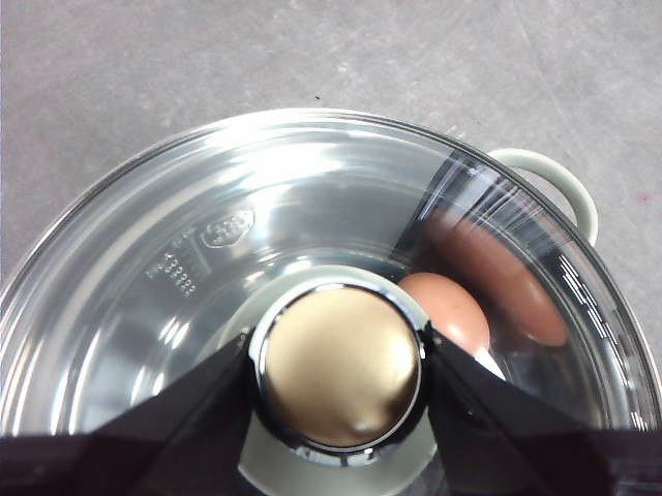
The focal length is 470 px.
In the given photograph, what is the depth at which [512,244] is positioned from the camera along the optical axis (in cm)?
21.4

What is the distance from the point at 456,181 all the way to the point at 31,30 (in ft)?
1.333

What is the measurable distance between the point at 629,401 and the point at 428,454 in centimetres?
10.7

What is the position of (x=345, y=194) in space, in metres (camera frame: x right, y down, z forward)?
(0.004, -0.025, 0.219)

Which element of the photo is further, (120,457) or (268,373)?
(268,373)

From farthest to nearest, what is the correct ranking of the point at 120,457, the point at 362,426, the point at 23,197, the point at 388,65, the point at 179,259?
the point at 388,65 → the point at 23,197 → the point at 179,259 → the point at 362,426 → the point at 120,457

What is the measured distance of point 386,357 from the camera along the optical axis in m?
0.107

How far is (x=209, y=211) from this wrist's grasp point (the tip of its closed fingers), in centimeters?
10.0

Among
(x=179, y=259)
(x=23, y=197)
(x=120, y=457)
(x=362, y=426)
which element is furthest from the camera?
(x=23, y=197)

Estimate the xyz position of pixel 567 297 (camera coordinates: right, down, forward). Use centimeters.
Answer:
(9.9, 2.1, 20.5)

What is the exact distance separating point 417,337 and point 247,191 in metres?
0.117

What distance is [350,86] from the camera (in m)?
0.399

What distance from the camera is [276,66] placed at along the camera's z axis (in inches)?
15.83

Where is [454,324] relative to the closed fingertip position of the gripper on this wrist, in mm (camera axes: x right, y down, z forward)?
(57, 11, 97)

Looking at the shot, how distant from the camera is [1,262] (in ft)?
1.087

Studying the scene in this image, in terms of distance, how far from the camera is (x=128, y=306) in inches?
7.72

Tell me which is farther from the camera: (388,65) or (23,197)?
(388,65)

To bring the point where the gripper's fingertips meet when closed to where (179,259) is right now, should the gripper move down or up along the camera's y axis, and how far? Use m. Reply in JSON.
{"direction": "up", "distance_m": 0.022}

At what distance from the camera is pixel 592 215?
23.0 centimetres

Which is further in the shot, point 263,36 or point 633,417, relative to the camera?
point 263,36

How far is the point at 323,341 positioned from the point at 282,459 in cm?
3.2

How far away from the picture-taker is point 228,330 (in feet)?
0.476

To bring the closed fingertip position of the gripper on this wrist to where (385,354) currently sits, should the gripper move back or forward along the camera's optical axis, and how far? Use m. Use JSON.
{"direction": "back", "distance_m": 0.025}

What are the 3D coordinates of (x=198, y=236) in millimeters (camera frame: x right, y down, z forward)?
(-61, -5, 206)

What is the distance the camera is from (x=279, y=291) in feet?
0.429

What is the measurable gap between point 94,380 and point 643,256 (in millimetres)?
373

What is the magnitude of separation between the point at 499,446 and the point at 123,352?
16.8 cm
